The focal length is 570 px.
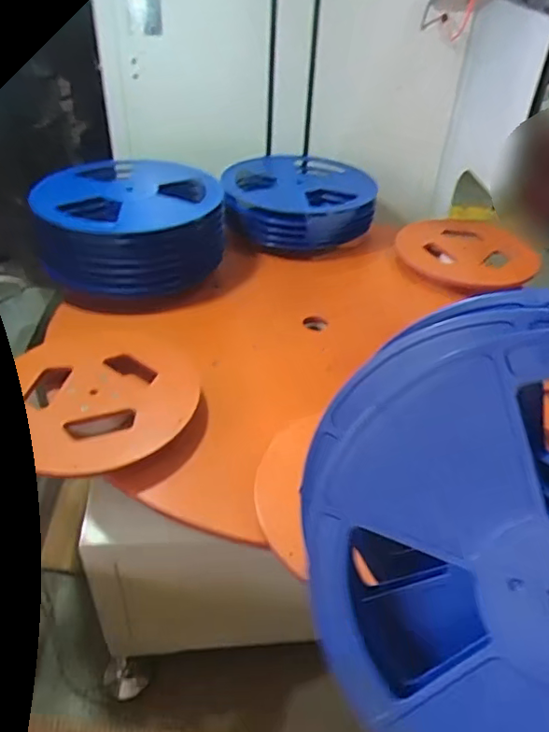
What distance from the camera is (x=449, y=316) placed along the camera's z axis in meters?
0.384

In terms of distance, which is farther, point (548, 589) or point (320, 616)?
point (320, 616)

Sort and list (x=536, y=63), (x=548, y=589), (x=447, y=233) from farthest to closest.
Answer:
1. (x=536, y=63)
2. (x=447, y=233)
3. (x=548, y=589)

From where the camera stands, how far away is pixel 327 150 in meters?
1.698

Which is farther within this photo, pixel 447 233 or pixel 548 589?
pixel 447 233

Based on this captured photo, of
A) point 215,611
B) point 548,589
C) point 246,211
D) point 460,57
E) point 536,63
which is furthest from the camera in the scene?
point 536,63

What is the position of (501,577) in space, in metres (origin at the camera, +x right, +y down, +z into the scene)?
(0.140, 0.130, 0.349)

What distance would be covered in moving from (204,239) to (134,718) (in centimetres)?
78.1

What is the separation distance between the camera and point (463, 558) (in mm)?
358

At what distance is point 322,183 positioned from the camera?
1.085 m

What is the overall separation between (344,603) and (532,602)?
0.121 m

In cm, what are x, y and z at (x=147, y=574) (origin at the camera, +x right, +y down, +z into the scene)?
(-17.1, 28.2, 76.6)

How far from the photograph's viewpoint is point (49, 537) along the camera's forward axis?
1110 millimetres

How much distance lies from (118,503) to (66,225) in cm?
40.7

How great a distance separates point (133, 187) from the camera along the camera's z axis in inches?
36.27

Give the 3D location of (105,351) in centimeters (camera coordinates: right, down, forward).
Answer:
(-23.4, -2.0, 78.2)

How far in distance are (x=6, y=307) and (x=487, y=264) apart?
2.929 ft

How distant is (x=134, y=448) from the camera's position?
25.87 inches

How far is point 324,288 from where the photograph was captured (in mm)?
995

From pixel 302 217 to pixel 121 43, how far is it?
1.539 feet

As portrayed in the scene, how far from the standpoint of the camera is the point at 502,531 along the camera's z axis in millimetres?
345

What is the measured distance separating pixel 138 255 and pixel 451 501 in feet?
2.080

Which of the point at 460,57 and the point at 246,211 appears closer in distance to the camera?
the point at 246,211
